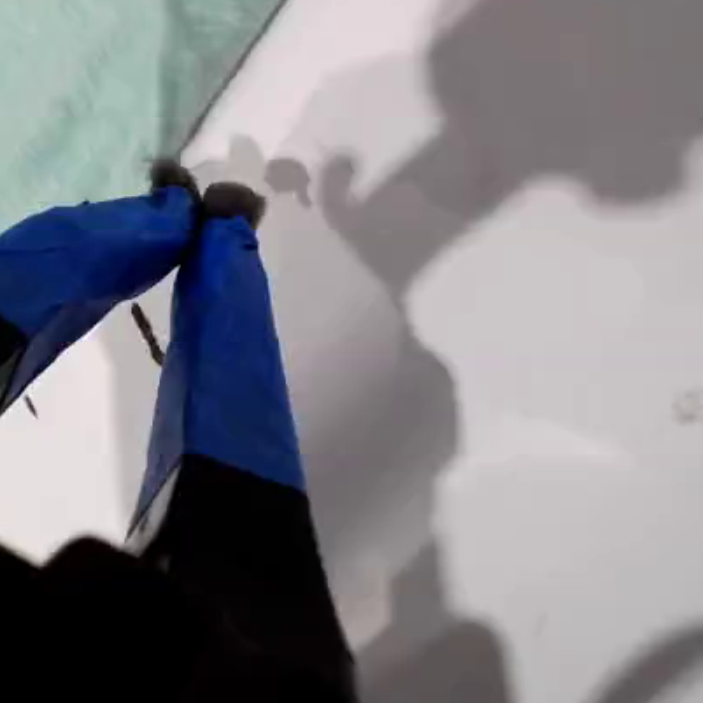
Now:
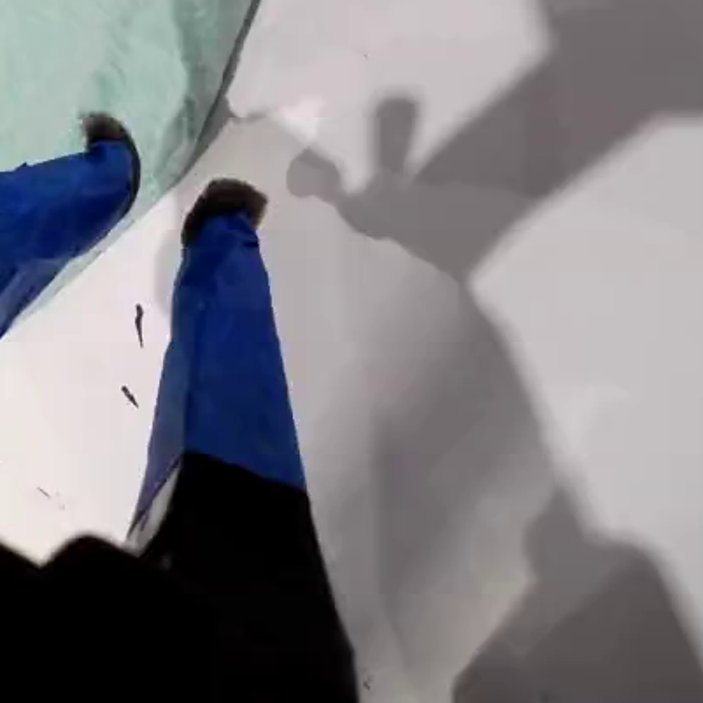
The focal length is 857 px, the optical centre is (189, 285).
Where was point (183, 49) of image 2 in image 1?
[156, 100]
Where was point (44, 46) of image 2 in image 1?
[13, 58]
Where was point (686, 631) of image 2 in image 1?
[497, 680]
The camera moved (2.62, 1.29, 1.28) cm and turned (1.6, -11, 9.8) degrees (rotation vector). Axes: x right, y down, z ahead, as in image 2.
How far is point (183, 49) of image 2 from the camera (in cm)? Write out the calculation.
In image 1: (156, 100)
Lens distortion: small
Without the rotation = (156, 100) rotated by (-1.6, 11, -9.8) degrees = (291, 118)
Shift in x = 291 − 183 = 108 px
Pixels from centre = 291 − 189 = 102 px
Depth = (focal length × move right − pixels from centre × move ahead) ÷ shift = (857 × 2.62 − 102 × 1.28) ÷ 108 = (2245.34 − 130.56) ÷ 108 = 2114.78 ÷ 108 = 19.6 cm
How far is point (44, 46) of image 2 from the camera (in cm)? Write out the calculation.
In image 1: (13, 58)
Lens distortion: small
Without the rotation = (13, 58) rotated by (-1.6, 11, -9.8) degrees = (147, 107)
Shift in x = 147 − 44 = 103 px
Pixels from centre = 147 − 189 = -42 px
Depth = (focal length × move right − pixels from centre × move ahead) ÷ shift = (857 × 2.62 − (-42) × 1.28) ÷ 103 = (2245.34 − (-53.76)) ÷ 103 = 2299.1 ÷ 103 = 22.3 cm
